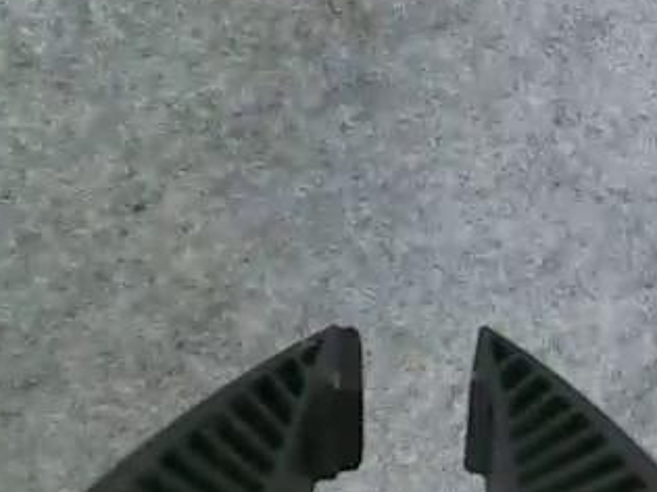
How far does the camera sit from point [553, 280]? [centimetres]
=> 26.9 centimeters, roughly.
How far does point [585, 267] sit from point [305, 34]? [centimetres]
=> Straight line: 10.4 centimeters.
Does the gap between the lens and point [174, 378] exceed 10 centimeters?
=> yes
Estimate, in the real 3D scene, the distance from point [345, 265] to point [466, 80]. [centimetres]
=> They're about 6.3 centimeters apart.
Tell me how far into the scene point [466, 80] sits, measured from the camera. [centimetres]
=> I'd estimate 26.7 centimeters.
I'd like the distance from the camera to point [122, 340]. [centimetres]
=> Looks like 26.0 centimeters.
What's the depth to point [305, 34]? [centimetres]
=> Roughly 26.4 centimeters from the viewpoint.
